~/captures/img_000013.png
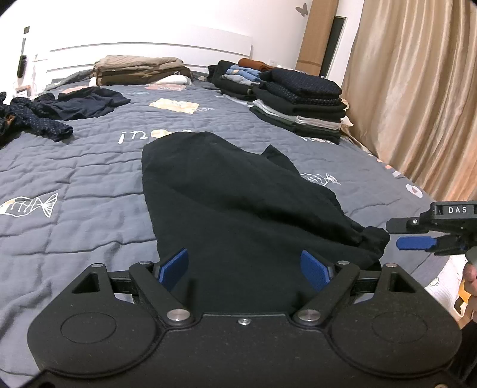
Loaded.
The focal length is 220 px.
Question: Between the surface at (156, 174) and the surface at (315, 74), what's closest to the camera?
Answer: the surface at (156, 174)

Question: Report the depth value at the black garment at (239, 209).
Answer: 271 mm

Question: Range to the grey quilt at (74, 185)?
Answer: 290 mm

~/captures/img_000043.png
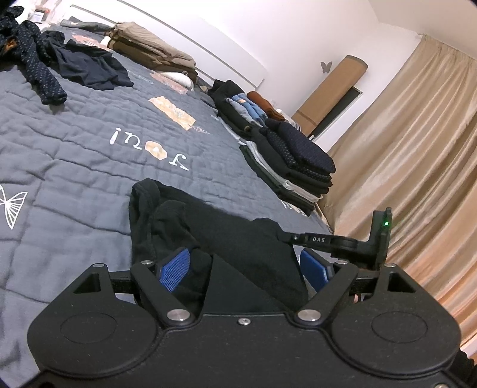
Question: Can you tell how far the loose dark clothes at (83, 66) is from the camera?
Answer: 455 mm

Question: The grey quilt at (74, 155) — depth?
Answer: 271 mm

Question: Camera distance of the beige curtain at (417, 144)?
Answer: 1223 mm

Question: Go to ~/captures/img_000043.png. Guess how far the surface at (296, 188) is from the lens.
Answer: 814 mm

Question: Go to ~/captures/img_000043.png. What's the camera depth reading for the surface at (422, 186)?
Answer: 1144 mm

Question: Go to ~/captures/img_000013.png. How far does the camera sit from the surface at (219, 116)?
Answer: 812 mm

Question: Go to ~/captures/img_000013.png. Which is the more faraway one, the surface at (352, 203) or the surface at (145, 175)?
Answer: the surface at (352, 203)

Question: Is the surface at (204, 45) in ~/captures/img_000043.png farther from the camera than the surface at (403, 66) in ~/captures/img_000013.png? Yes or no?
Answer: yes

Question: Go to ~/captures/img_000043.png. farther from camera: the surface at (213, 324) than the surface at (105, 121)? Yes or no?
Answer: no

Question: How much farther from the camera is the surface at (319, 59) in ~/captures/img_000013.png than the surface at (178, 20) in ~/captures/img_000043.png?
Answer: 501 mm

